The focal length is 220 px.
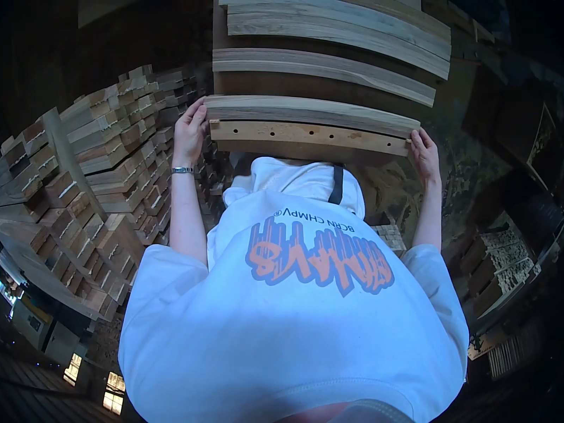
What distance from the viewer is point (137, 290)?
0.797ft

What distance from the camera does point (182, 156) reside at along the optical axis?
385 mm

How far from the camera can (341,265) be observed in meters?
0.231

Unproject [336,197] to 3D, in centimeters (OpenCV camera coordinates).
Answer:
(10.2, -2.6, 40.0)

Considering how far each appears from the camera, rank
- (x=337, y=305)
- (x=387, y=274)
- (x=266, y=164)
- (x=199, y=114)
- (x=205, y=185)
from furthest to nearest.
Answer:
(x=205, y=185), (x=266, y=164), (x=199, y=114), (x=387, y=274), (x=337, y=305)

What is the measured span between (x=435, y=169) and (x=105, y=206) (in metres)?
0.731

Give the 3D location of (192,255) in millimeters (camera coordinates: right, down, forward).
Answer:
(-168, 83, 378)

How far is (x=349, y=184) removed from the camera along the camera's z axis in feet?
1.499

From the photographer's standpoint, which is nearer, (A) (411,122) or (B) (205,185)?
(A) (411,122)

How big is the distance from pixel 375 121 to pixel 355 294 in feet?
1.153

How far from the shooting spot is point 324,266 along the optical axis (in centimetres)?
22.6

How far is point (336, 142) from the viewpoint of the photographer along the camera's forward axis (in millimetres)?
433

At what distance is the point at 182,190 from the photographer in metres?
0.390

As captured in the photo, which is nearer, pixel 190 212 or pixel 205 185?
pixel 190 212

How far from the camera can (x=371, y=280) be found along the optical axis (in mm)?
224

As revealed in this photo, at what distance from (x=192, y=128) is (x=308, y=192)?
0.261 meters

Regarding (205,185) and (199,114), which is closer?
(199,114)

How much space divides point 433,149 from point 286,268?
1.477ft

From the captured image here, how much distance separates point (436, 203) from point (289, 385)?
468 mm

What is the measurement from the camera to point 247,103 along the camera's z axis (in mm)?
378

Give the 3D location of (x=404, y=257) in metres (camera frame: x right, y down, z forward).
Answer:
(0.257, 0.094, 0.392)

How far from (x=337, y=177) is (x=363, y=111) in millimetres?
153

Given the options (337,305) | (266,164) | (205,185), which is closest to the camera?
(337,305)
